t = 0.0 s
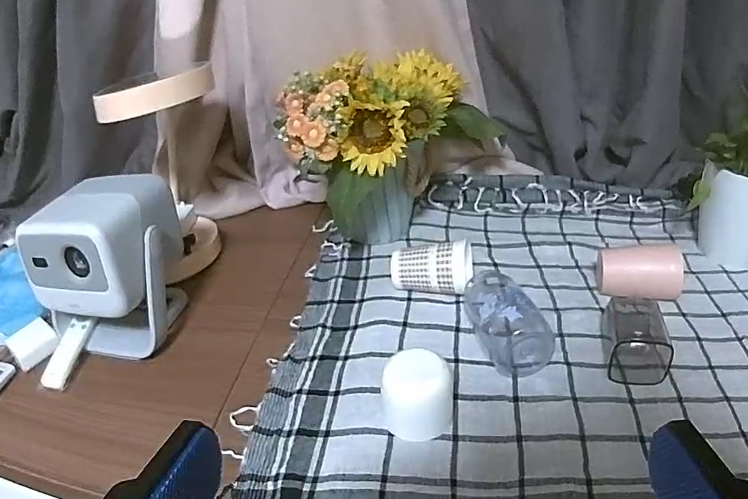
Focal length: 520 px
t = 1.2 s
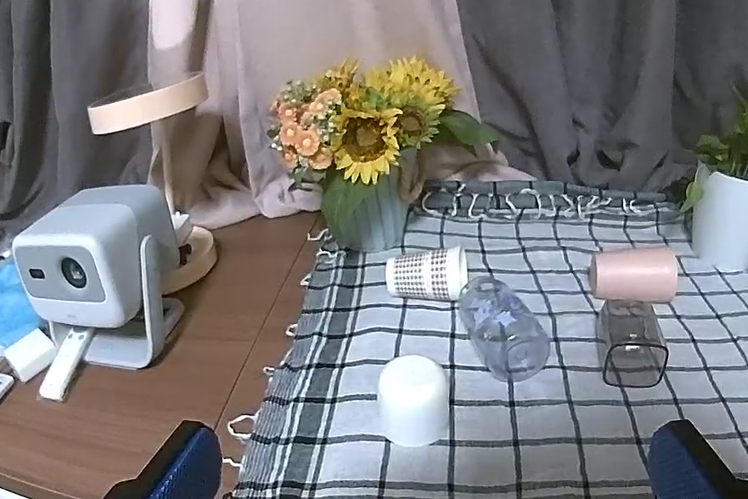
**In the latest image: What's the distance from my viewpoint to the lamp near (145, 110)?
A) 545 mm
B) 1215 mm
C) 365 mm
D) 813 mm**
A)

